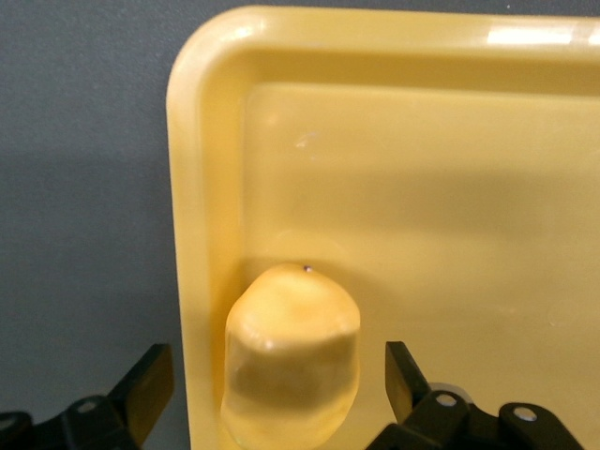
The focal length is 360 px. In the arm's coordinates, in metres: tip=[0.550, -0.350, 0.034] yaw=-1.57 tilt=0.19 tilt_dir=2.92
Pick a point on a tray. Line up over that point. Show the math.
Tray: at (407, 154)
Spot straight below the gripper: (280, 366)
Gap right in the picture: about 0.060 m
Gap up in the picture: about 0.091 m
Picture right, in the arm's axes = (cos(yaw), sin(yaw)) = (cos(-1.57), sin(-1.57)) = (0.001, -1.000)
Picture up, in the arm's axes = (-sin(yaw), cos(yaw)) = (1.000, 0.001)
Move = gap right * picture right + gap up * picture up = 0.060 * (0.001, -1.000) + 0.091 * (1.000, 0.001) = (0.091, -0.060) m
Target = tip + move = (0.550, -0.350) + (0.091, -0.060) = (0.641, -0.410) m
Length of the move = sqrt(0.091^2 + (-0.060)^2) = 0.109 m
Lined up before the move (within 0.02 m)? 0.109 >= 0.02, so no
